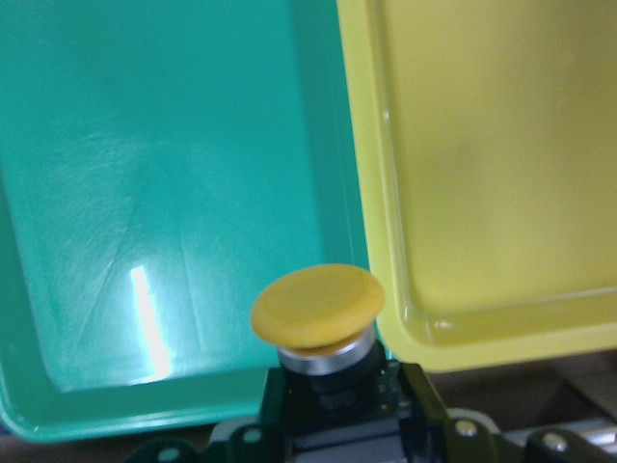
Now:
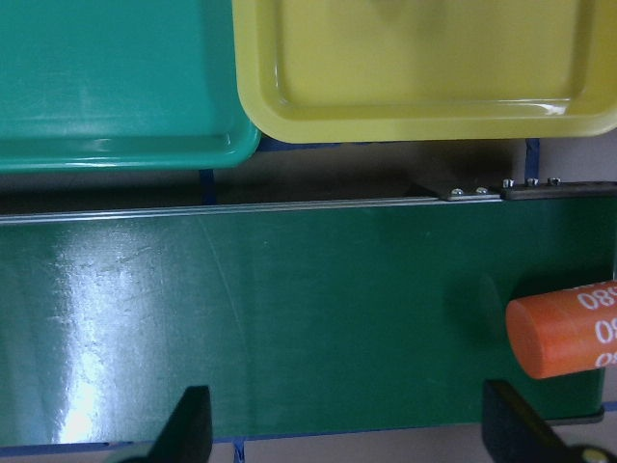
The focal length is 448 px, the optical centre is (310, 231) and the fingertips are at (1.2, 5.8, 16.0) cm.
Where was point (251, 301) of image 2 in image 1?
out of view
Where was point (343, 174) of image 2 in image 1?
[486, 377]
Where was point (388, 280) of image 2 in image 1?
out of view
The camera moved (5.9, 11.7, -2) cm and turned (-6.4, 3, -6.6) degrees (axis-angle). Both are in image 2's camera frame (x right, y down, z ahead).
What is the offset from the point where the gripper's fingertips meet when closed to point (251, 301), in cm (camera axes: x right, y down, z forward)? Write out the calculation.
Same point in image 1: out of view, so can't triangulate
Depth ≈ 27.3 cm
Right of the camera = (x - centre x) · depth / focal length = (251 - 310) · 27.3 / 448 = -3.6 cm
Down from the camera = (y - centre y) · depth / focal length = (301 - 231) · 27.3 / 448 = 4.3 cm
Offset = (right, down, depth) - fingertips = (-3.6, 4.3, 27.3) - (1.2, 5.8, 16.0) = (-4.8, -1.5, 11.3) cm
Between the fingers? no
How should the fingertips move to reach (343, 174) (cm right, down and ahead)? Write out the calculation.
Same point in image 1: (486, 377)
Lens distortion: small
Corrected for the turn = (486, 377) rotated by (6.4, -3, 6.6) degrees = (440, 338)
Shift in y = 338 - 174 = 164 px
Pixels from centre = 338 - 231 = 107 px
Depth = (focal length · move down - pixels from centre · move ahead) / shift = (448 · 11.7 - 107 · (-2)) / 164 = (5241.6 - (-214)) / 164 = 5455.6 / 164 = 33.3 cm
Right of the camera = (x - centre x) · depth / focal length = (343 - 310) · 33.3 / 448 = 2.5 cm
Down from the camera = (y - centre y) · depth / focal length = (174 - 231) · 33.3 / 448 = -4.2 cm
Offset = (right, down, depth) - fingertips = (2.5, -4.2, 33.3) - (1.2, 5.8, 16.0) = (1.3, -10.0, 17.3) cm
Between the fingers? no
